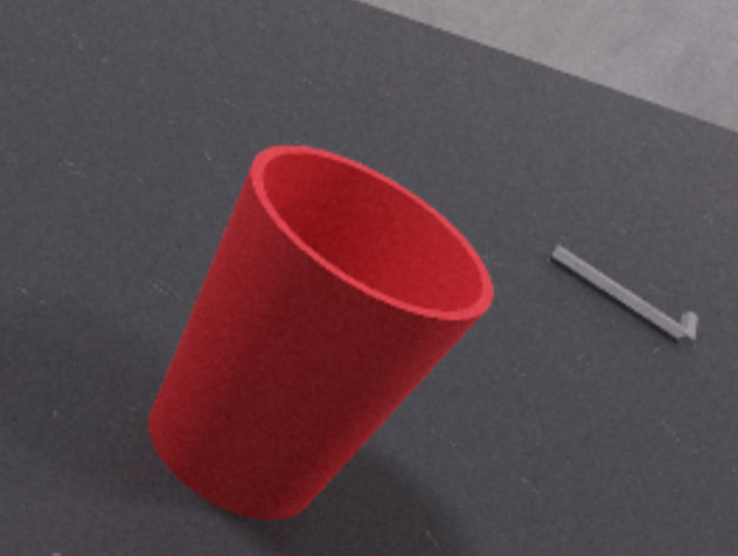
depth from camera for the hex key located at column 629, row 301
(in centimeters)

64.4

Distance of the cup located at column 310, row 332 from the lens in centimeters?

37.0

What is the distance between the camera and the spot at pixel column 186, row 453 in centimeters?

40.0

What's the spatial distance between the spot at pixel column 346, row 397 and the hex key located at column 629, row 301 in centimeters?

28.6

